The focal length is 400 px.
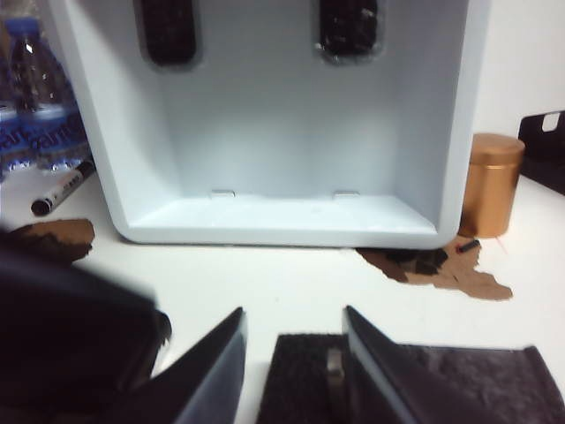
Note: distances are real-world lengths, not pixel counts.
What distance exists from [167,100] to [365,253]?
0.593 feet

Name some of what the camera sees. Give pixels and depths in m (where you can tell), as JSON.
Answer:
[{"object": "copper can", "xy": [492, 181], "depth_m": 0.269}, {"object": "marker", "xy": [61, 189], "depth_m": 0.413}, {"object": "USB flash drive", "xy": [335, 366]}, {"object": "black sponge", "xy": [300, 381]}]

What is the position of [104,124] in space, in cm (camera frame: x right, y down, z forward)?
(-12.4, -5.8, 27.3)

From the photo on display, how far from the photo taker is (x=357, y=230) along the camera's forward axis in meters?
0.281

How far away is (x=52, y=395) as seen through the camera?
0.092 m

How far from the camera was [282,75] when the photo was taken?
0.264 metres

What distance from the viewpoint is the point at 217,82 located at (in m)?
0.272

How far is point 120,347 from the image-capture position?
9.8 cm

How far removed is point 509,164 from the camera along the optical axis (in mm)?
264

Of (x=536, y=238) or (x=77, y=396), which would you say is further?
(x=536, y=238)

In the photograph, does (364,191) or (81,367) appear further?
(364,191)

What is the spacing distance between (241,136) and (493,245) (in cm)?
19.7

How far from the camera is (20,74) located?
450 mm

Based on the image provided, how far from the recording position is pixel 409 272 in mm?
259

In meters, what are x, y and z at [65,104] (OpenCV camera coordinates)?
(-0.265, -0.127, 0.481)

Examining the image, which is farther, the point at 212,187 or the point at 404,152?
the point at 212,187

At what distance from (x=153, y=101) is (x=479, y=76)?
216 millimetres

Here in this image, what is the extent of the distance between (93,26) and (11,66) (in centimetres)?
28.3
